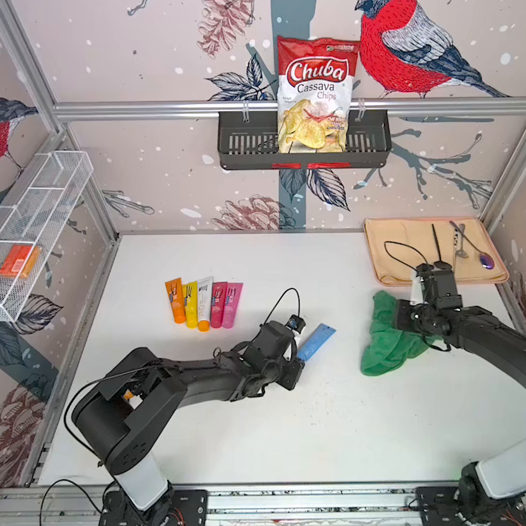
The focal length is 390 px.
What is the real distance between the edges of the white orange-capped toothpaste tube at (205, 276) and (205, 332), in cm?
17.0
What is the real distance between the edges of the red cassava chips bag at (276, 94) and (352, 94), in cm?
17.1
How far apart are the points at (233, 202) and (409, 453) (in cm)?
82.3
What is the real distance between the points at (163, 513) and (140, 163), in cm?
85.0
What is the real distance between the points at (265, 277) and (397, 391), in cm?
45.8
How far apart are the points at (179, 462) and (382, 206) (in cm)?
90.2
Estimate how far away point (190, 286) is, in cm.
109.0
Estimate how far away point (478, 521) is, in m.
0.697
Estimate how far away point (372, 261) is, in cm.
114.8
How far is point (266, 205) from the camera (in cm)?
122.3
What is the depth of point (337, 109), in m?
0.872
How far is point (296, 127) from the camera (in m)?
0.880
